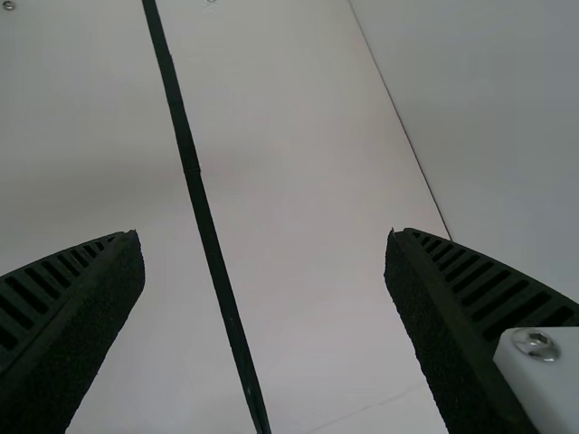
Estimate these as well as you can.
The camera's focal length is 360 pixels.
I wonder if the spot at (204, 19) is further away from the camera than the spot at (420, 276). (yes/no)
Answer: Yes
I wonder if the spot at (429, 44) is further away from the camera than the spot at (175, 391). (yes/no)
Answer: Yes
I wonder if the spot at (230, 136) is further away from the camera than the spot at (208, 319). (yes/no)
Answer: Yes
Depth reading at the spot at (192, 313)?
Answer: 38.1 centimetres from the camera.
